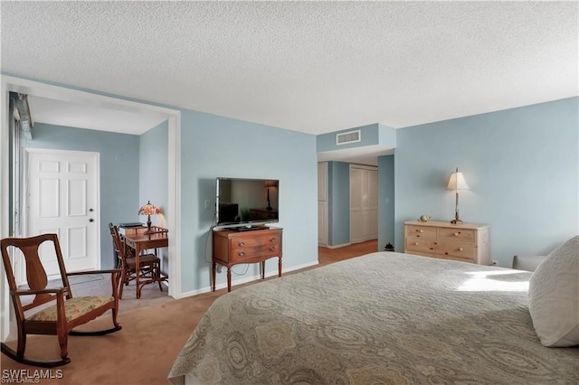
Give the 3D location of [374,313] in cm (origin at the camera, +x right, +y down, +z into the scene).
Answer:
(41, 58, 142)

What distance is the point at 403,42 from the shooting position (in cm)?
204

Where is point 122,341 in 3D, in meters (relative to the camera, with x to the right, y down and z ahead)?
(-1.45, 1.29, 2.54)

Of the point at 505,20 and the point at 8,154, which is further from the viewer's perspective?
the point at 8,154

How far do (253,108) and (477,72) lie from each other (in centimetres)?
238

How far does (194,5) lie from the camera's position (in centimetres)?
166

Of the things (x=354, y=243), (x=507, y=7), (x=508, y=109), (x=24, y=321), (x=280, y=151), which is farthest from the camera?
(x=354, y=243)

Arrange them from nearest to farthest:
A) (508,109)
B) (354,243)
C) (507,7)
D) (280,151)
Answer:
(507,7) < (508,109) < (280,151) < (354,243)

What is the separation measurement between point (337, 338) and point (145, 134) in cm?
517

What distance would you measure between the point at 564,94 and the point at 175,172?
4.53 metres

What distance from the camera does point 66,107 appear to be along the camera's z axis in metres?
3.83

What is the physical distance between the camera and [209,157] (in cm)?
395

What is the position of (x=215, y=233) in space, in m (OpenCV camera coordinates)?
(-0.97, 0.54, 3.84)

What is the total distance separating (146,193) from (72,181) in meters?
1.14

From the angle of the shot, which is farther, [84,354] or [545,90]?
[545,90]

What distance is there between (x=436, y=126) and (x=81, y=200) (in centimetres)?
583

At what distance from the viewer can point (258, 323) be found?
1.39 meters

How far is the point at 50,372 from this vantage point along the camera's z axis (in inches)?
82.1

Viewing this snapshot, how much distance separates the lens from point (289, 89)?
2980 millimetres

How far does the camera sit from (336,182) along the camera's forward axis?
701 cm

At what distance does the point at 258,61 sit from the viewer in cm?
236

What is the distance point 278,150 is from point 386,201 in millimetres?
2823

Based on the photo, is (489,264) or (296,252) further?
(296,252)
